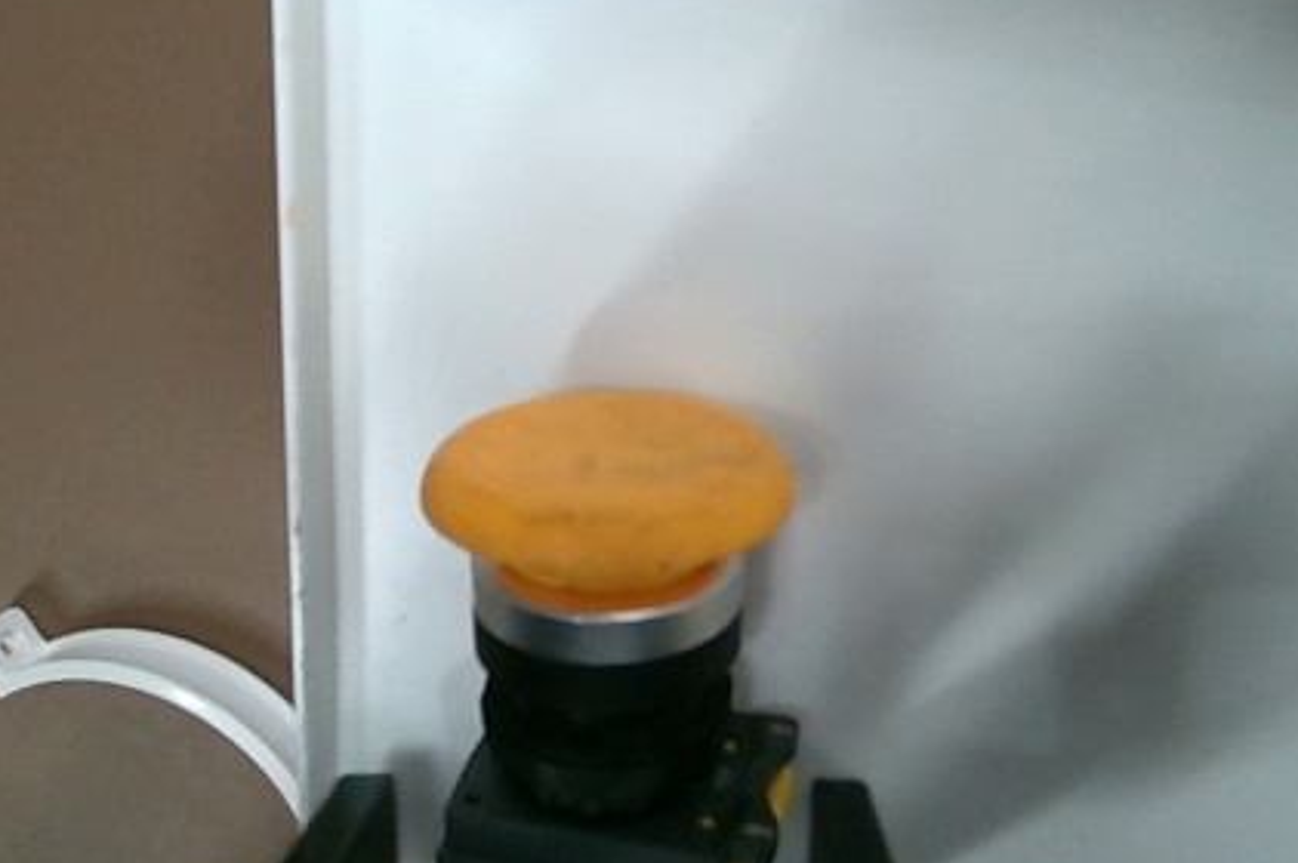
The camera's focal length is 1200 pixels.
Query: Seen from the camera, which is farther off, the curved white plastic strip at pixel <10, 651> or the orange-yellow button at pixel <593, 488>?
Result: curved white plastic strip
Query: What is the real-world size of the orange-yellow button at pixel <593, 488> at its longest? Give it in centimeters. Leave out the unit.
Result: 4.2
